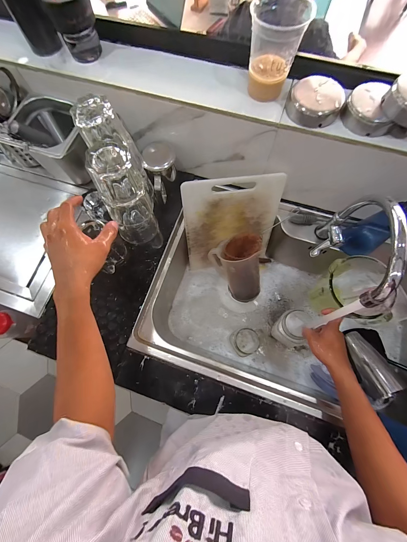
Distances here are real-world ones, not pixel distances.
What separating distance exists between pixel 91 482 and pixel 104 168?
39.8 cm

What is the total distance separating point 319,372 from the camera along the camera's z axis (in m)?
0.650

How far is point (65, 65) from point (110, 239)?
18.60 inches

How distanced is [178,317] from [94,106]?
1.825 ft

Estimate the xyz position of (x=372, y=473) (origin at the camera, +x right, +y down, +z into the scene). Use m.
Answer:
(0.279, 0.336, 0.379)

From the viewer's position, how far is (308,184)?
662mm

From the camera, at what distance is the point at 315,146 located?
614 mm

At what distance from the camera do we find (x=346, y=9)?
1.267 m

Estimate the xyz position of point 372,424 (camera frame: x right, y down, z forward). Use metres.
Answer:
(0.295, 0.270, 0.401)

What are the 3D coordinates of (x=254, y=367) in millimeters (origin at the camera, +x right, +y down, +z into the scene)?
(150, 290, 683)

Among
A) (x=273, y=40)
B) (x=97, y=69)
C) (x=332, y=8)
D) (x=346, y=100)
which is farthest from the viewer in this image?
(x=332, y=8)

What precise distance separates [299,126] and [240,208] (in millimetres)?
211

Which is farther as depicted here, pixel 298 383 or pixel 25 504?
pixel 298 383

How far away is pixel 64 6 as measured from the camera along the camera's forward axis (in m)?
0.443

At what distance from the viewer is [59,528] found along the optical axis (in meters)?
0.185

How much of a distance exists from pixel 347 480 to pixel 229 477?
21.8cm

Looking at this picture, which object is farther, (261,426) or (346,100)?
(346,100)

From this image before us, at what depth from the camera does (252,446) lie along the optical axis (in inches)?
11.79

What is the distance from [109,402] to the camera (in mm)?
362

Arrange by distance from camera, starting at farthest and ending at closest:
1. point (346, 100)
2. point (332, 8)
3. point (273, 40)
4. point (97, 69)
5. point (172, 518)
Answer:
point (332, 8) → point (97, 69) → point (346, 100) → point (273, 40) → point (172, 518)

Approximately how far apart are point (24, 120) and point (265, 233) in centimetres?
70.8

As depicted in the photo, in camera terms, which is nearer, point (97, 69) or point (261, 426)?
point (261, 426)

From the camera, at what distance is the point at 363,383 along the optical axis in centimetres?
63.7
